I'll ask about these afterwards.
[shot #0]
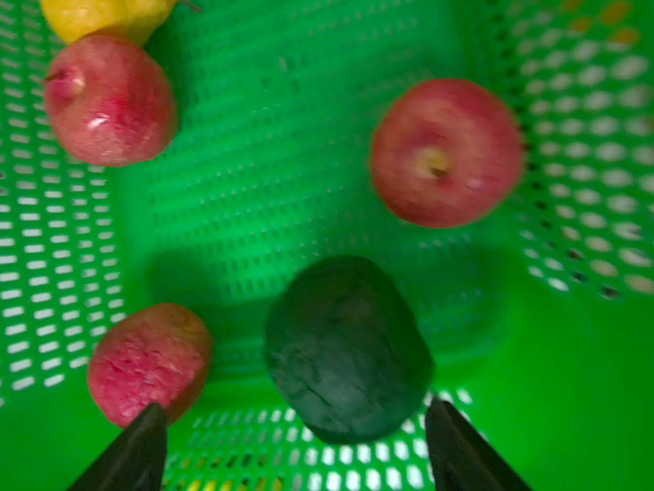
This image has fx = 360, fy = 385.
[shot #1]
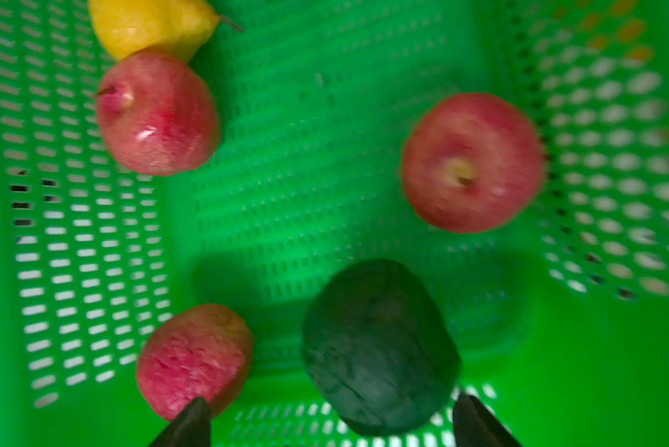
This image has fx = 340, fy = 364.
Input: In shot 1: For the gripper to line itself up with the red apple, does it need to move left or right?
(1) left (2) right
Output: 2
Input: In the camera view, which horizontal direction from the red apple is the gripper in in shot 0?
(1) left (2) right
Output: 1
